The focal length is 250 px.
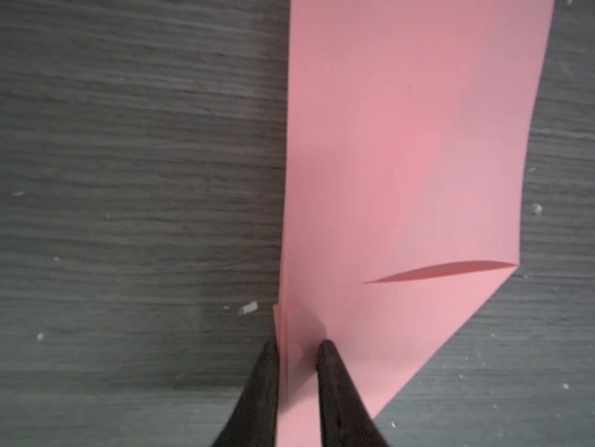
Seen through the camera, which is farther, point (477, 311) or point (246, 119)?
point (477, 311)

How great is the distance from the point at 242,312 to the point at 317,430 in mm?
58

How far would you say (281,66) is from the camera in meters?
0.080

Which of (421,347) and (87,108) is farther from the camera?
(421,347)

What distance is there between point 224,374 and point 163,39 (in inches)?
4.39

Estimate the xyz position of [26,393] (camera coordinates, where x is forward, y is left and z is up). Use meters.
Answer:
(0.091, 0.098, -0.057)

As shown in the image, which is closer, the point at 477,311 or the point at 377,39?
the point at 377,39

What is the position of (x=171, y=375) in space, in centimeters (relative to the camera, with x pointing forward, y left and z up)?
(9.6, 4.8, -5.4)

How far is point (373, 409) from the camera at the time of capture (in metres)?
0.107

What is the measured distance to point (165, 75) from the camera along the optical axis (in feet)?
0.253

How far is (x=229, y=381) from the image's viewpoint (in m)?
0.099

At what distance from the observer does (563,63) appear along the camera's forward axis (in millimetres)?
90

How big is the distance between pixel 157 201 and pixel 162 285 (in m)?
0.028

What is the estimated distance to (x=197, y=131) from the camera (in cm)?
8.1

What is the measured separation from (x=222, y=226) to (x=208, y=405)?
68 millimetres

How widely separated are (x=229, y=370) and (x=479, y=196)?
11.3cm

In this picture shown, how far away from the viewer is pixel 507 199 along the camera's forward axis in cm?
9.5

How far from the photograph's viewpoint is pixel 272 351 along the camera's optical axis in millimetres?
86

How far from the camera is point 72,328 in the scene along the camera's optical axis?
8.9 cm

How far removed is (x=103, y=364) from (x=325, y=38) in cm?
13.2

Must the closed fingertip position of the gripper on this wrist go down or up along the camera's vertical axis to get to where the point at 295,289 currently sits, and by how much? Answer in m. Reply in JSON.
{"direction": "up", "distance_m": 0.025}

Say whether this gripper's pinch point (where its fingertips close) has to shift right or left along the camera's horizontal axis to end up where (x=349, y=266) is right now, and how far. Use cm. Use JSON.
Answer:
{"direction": "right", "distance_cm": 2.1}

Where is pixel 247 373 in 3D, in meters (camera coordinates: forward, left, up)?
(0.100, 0.020, -0.055)

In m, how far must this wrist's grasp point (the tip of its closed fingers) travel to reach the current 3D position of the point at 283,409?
0.022

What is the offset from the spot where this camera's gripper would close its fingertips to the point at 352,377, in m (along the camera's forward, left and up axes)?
(0.006, -0.024, -0.010)
